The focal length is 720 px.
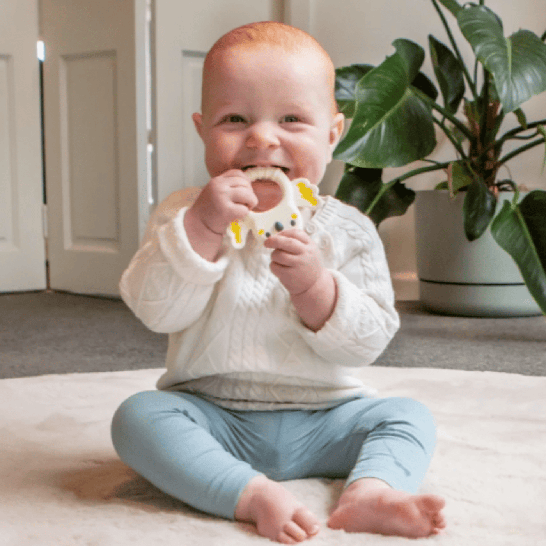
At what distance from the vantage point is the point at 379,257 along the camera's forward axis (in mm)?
895

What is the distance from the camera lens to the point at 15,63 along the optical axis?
271 centimetres

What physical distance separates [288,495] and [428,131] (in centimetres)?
136

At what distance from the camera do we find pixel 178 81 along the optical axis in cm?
241

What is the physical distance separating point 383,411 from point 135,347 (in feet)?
3.37

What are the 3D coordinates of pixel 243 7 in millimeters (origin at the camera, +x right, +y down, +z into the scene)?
(-100, -918, 2480)

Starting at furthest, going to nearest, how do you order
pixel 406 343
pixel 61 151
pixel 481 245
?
pixel 61 151, pixel 481 245, pixel 406 343

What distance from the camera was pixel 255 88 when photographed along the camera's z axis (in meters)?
0.79

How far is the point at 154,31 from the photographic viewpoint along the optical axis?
238 cm

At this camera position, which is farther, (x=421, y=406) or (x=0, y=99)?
(x=0, y=99)

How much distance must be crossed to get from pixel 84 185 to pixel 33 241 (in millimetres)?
345

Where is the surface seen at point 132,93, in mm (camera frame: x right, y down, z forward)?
(-476, -607, 2426)

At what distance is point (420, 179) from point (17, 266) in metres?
1.57

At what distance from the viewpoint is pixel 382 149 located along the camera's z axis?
1739 mm

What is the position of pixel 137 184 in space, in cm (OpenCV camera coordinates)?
(-46, -30, 245)

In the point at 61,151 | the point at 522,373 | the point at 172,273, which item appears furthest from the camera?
the point at 61,151

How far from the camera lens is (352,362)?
0.83 meters

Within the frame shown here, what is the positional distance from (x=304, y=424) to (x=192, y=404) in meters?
0.14

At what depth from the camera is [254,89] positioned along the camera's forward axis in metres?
0.79

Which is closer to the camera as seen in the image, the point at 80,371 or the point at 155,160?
the point at 80,371

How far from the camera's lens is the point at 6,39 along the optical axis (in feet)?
8.83

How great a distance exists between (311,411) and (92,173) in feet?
6.34

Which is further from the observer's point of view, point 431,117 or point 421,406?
point 431,117
